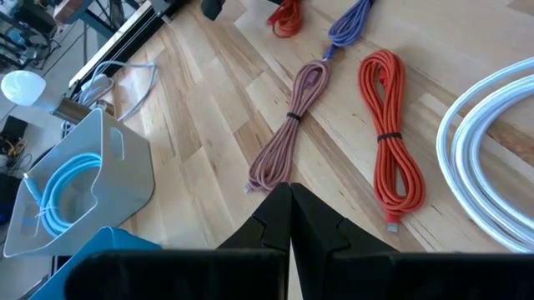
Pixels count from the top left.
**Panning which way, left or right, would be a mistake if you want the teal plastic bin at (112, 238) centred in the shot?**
right

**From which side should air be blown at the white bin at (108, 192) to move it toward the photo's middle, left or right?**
left

